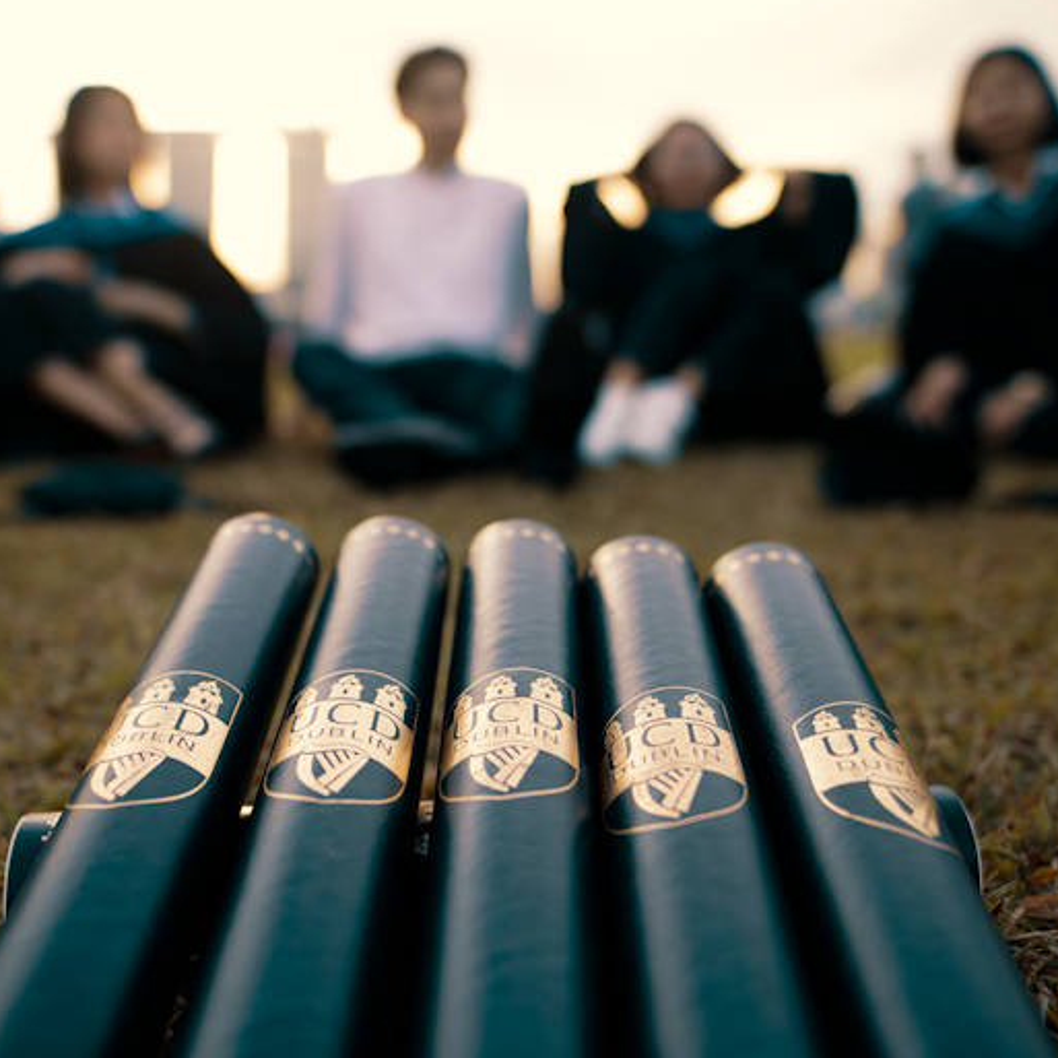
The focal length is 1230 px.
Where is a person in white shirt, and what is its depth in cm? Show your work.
Position in the image: (421, 304)
Opposite edges: (409, 481), (442, 48)
Size in pixels = √((442 - 409)² + (481 - 48)²) = 434 px
Real size ≈ 95.1 cm
Distance = focal length · real size / size in pixels = 1230 · 95.1 / 434 = 269.5 cm
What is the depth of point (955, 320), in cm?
260.0
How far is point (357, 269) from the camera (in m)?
2.763
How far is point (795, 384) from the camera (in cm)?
275.5
